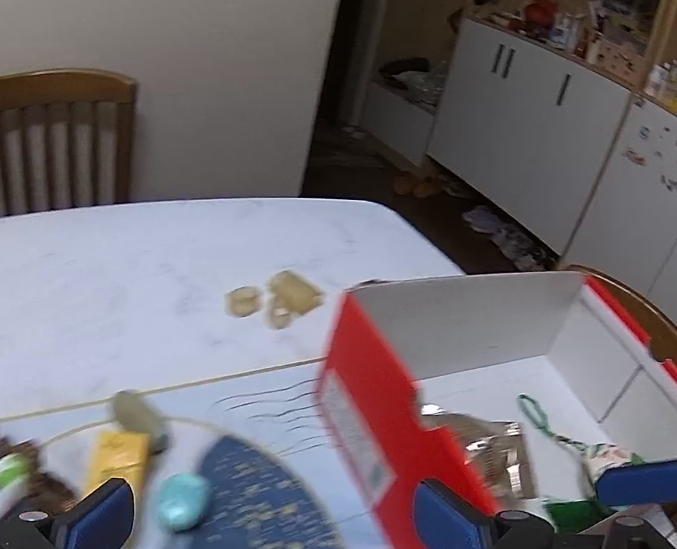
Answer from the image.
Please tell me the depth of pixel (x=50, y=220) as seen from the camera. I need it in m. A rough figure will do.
0.54 m
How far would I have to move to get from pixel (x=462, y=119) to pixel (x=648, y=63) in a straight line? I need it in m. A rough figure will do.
1.04 m
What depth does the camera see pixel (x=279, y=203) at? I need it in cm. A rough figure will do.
67 cm
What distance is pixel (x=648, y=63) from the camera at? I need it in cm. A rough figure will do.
167 cm
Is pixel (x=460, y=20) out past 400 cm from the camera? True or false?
False
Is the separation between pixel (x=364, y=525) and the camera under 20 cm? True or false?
False
